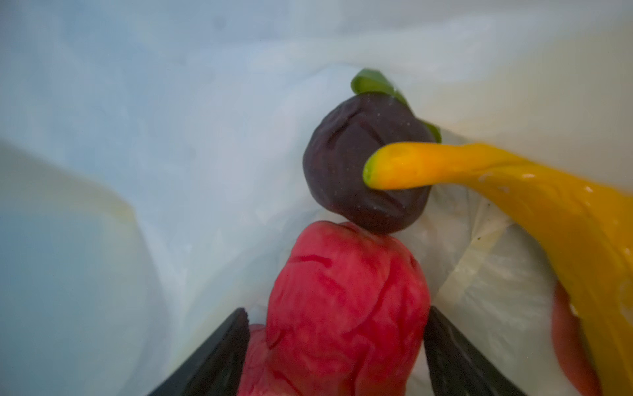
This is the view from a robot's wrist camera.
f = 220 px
Prompt: Find: distance between gripper tips and the red fruit seen at (350, 303). A rough figure will do.
Response: I estimate 3 cm.

